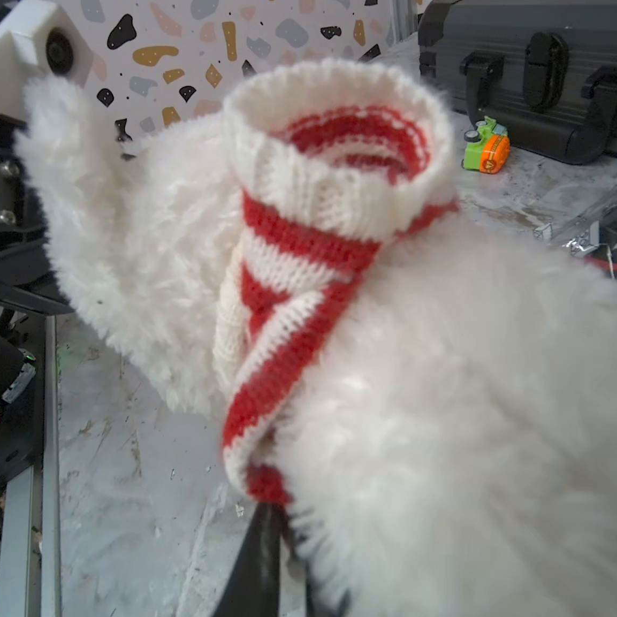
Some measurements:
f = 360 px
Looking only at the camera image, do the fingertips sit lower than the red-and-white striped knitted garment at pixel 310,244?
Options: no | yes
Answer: yes
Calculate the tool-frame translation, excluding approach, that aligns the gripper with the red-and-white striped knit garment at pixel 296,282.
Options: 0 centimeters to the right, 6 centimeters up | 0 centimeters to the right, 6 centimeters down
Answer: 0 centimeters to the right, 6 centimeters up
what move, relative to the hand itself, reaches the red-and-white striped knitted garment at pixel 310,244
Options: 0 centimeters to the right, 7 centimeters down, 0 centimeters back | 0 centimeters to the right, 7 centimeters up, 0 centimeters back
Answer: 0 centimeters to the right, 7 centimeters up, 0 centimeters back
